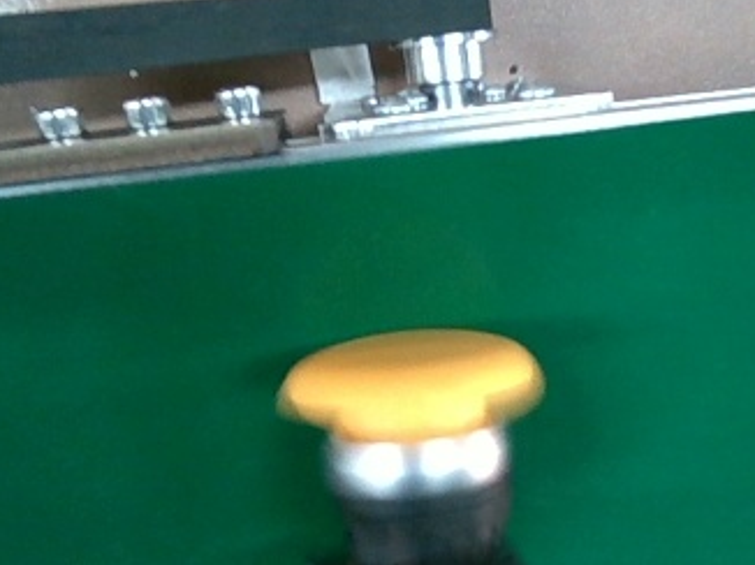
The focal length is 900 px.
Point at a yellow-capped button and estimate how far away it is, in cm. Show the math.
Position in the image: (401, 387)
Endpoints: (283, 385), (543, 385)
Span in the image = 543 - 283 = 260 px
Actual span ≈ 4.2 cm
Distance from the camera = focal length * actual span / span in the image = 900 * 4.2 / 260 = 14.5 cm
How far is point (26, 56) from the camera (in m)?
0.143
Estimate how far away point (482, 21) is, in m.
0.173
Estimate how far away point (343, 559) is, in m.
0.171
